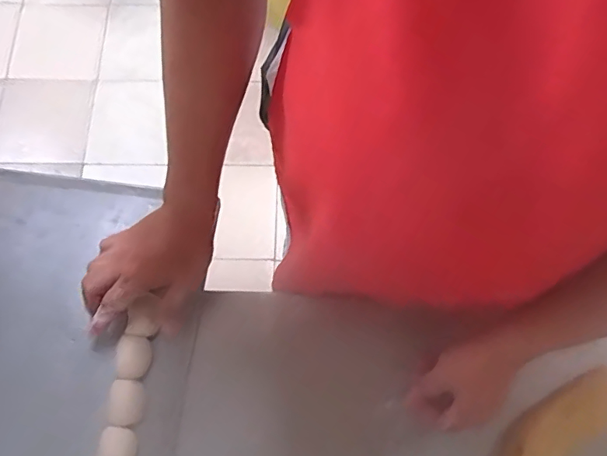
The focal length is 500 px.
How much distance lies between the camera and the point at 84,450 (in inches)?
21.40

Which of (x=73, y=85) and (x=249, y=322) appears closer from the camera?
(x=249, y=322)

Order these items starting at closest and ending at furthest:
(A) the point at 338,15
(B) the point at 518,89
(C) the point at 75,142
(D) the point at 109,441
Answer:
(B) the point at 518,89 → (A) the point at 338,15 → (D) the point at 109,441 → (C) the point at 75,142

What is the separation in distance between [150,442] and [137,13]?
1544 mm

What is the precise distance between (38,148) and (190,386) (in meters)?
1.401

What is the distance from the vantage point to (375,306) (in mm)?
574

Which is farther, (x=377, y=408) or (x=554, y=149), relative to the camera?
(x=377, y=408)

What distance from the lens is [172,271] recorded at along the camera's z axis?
0.512m

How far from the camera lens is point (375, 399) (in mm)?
548

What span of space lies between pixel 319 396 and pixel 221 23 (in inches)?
15.58

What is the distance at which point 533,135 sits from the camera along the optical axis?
0.220m

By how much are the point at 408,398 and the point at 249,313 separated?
204 millimetres

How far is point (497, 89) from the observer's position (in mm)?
209

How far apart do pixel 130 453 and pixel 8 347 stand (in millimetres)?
193

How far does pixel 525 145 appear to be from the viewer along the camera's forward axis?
0.744 ft

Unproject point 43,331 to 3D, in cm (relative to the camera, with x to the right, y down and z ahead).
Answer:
(-29.9, 12.0, 58.6)

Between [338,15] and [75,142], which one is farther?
[75,142]

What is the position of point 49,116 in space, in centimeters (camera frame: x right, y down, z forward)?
(-85.2, -37.3, 172.2)

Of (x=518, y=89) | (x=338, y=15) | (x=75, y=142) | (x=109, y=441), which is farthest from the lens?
(x=75, y=142)

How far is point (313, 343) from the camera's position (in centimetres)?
58.1

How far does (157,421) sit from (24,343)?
0.602 ft

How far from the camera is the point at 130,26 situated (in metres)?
1.692

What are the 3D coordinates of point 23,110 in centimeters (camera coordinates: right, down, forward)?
(-92.6, -38.9, 170.2)
